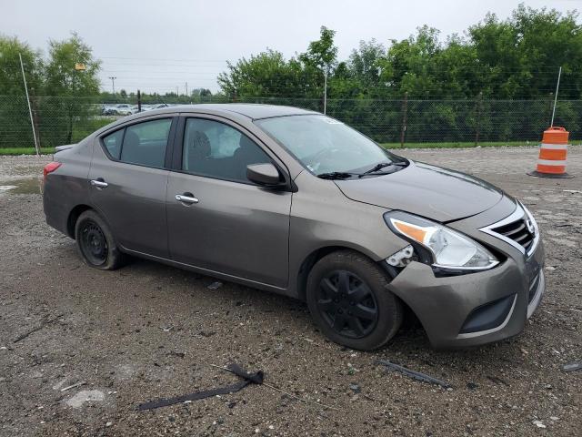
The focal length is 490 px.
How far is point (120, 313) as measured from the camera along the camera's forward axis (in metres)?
3.90

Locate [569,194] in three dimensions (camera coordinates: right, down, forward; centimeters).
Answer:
(475, -41, 831)

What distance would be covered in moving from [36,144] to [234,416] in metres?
16.5

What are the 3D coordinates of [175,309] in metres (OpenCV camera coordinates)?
(-0.93, 0.74, 3.95)

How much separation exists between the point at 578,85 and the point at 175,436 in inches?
1111

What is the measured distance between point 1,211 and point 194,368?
5920mm

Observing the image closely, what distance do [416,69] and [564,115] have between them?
719 centimetres

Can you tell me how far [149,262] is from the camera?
16.6ft

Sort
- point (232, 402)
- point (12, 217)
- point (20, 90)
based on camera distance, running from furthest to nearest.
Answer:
1. point (20, 90)
2. point (12, 217)
3. point (232, 402)

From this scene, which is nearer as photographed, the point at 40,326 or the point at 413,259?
the point at 413,259

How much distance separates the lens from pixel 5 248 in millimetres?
5648

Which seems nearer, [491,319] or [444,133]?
[491,319]

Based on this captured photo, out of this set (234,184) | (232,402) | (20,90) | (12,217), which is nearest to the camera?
(232,402)

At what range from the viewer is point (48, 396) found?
2846 mm

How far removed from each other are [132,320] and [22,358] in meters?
0.78

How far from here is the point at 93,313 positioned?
3.91m

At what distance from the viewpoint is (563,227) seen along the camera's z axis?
6164mm

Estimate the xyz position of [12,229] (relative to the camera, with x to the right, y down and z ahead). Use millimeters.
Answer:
(-3676, 150, 6430)

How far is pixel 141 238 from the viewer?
4.29m

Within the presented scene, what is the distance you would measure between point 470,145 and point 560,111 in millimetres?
4914

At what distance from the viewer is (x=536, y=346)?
327 cm

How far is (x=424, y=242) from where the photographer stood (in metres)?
2.86

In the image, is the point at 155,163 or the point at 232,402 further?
the point at 155,163
